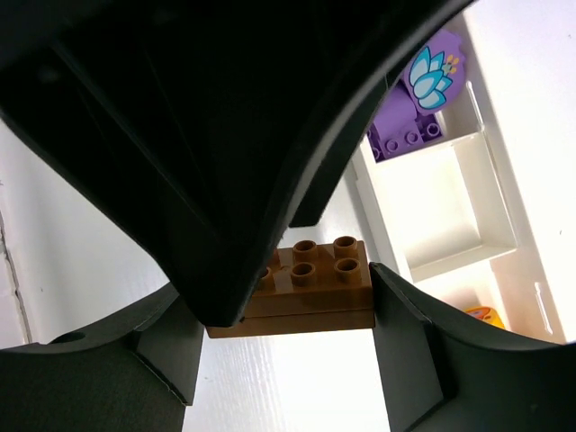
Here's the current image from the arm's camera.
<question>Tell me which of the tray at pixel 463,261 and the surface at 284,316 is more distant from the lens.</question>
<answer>the tray at pixel 463,261</answer>
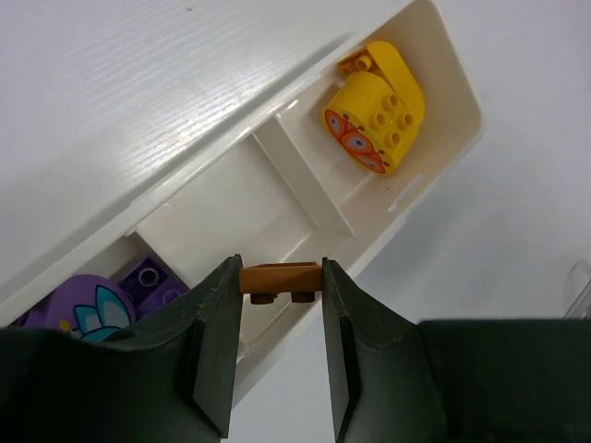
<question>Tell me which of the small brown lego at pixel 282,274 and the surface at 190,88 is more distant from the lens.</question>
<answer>the surface at 190,88</answer>
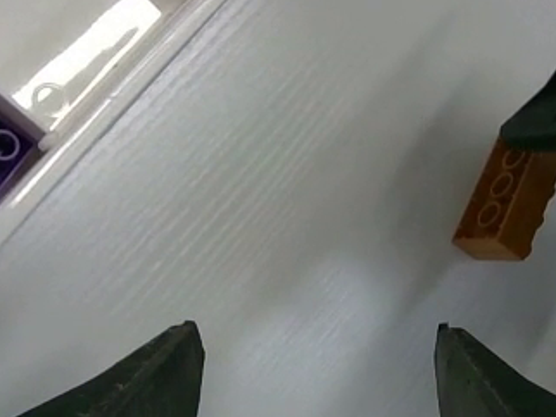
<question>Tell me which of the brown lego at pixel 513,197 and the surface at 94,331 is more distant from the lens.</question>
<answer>the brown lego at pixel 513,197</answer>
